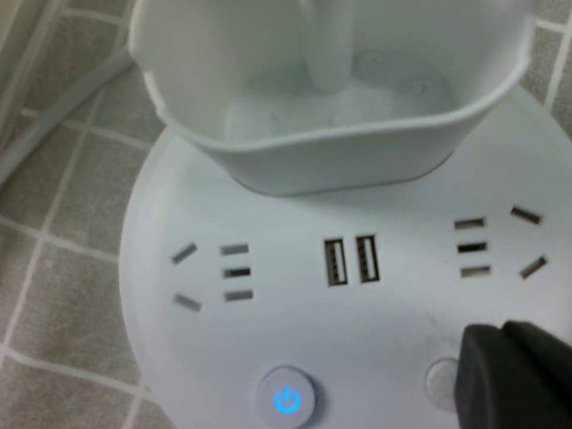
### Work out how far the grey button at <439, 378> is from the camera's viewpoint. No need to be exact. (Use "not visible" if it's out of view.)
14 cm

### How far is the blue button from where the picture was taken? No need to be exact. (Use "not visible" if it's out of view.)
14 cm

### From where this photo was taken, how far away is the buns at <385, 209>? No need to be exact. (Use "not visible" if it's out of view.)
not visible

